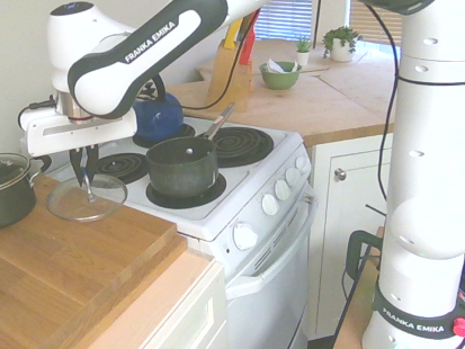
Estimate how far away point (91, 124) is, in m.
0.81
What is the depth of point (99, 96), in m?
0.62
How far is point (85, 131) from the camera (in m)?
0.80
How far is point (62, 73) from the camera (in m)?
0.72
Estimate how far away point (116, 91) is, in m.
0.61
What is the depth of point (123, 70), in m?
0.60
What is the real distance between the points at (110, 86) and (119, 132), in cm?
23.5
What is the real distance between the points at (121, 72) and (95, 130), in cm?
23.3
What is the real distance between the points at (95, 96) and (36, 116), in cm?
18.6
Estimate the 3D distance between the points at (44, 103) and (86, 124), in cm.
8.2
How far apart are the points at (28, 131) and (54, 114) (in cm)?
5.1
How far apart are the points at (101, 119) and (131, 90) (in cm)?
21.0
